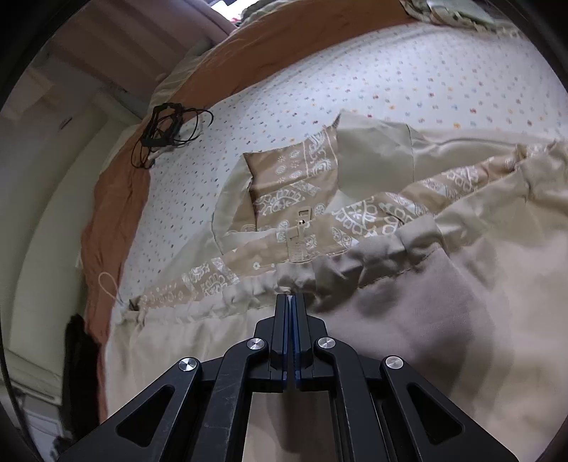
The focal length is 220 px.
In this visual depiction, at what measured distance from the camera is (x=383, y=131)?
130 mm

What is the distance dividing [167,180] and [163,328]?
0.421 m

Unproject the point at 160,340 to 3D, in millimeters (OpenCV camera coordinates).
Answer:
(-120, 91, 168)

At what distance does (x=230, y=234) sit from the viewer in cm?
19.4

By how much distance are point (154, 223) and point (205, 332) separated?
33.5 cm

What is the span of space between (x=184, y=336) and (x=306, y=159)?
190 millimetres

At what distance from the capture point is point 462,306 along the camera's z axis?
0.222ft

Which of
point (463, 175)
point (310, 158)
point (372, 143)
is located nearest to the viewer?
point (463, 175)

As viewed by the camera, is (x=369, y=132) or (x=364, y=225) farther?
(x=369, y=132)

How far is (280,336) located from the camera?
80 mm

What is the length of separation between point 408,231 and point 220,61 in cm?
66.7

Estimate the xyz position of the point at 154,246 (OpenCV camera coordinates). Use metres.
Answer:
(-0.225, 0.005, 0.322)

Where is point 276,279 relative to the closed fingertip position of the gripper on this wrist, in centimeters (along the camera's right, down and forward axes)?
(-0.7, -1.7, -1.0)

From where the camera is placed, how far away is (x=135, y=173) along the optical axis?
0.561 m

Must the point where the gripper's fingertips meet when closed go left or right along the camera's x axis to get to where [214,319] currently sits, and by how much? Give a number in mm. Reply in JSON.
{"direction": "left", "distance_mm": 53}

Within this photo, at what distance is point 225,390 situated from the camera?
5.0 cm

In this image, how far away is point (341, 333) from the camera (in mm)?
99

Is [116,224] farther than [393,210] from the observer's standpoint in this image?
Yes

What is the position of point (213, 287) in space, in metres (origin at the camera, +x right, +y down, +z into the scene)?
(-0.059, 0.034, 0.163)

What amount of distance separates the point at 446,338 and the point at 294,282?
80 millimetres

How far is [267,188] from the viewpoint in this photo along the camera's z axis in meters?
0.205

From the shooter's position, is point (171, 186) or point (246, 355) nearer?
point (246, 355)

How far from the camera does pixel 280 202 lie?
193mm

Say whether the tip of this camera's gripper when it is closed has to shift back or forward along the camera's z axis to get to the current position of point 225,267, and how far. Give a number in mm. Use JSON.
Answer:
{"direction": "forward", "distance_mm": 35}

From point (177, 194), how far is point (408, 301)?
1.284 feet

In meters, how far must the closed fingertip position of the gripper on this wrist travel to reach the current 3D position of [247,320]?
0.028

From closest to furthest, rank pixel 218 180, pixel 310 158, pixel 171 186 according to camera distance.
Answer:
pixel 310 158, pixel 218 180, pixel 171 186
